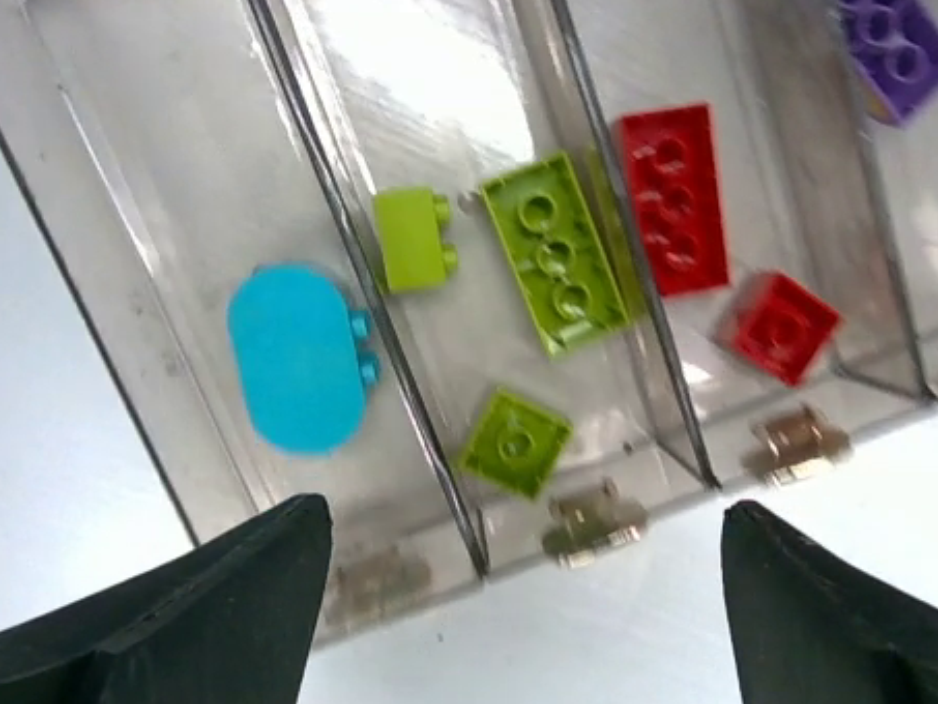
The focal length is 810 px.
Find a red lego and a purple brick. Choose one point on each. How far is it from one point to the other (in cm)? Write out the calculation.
Red lego: pixel (669, 162), depth ~ 27.9 cm
Purple brick: pixel (903, 56), depth ~ 28.4 cm
Difference across the image ~ 9.3 cm
Depth difference = 28.4 - 27.9 = 0.5 cm
Distance = sqrt(difference across the image**2 + depth difference**2) = sqrt(9.3**2 + 0.5**2) = 9.3 cm
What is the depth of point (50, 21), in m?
0.26
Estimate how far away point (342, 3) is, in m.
0.27
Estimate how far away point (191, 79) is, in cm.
27.0
